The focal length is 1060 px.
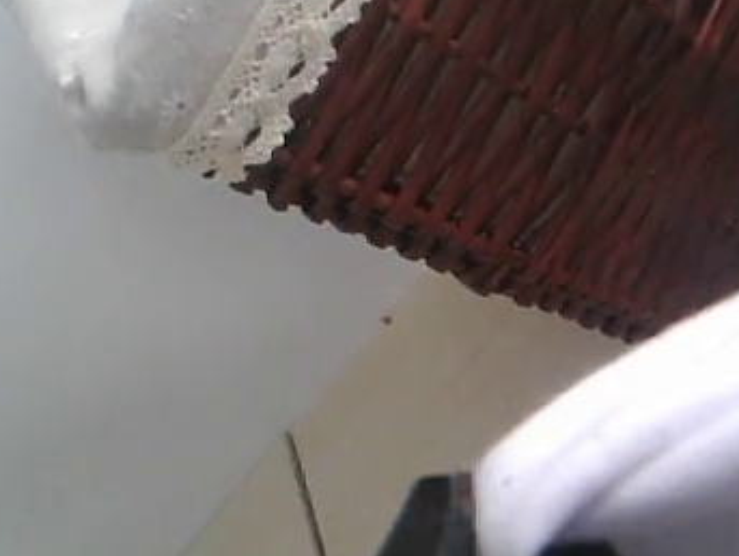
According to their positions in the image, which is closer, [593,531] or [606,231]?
[593,531]

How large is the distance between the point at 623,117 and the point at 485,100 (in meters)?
0.053

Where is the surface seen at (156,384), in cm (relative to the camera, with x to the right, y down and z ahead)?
(-14.6, 7.4, 75.5)

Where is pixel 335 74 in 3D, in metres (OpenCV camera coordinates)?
(-0.010, -0.058, 0.304)

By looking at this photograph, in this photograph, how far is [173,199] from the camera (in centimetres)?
65.9

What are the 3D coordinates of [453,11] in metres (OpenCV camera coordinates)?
(0.025, -0.078, 0.309)

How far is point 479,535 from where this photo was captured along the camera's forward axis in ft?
0.327

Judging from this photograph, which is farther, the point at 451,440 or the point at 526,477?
the point at 451,440

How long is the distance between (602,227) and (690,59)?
66 mm

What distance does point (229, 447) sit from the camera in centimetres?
81.9

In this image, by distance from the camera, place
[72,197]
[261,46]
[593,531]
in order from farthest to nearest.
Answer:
[72,197]
[261,46]
[593,531]

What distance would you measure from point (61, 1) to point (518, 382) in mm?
375

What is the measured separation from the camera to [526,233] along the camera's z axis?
1.191 feet

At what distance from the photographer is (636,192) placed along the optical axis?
36.8 centimetres

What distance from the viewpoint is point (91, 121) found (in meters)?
0.295

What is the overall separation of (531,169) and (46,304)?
422mm

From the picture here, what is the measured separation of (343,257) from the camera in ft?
2.395

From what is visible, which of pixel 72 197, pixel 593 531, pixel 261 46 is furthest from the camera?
pixel 72 197

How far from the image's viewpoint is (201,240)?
0.685 metres

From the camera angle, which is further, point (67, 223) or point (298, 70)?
point (67, 223)

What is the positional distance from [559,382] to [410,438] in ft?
0.425

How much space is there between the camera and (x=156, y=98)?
0.289 meters

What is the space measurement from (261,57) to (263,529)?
1.854 feet
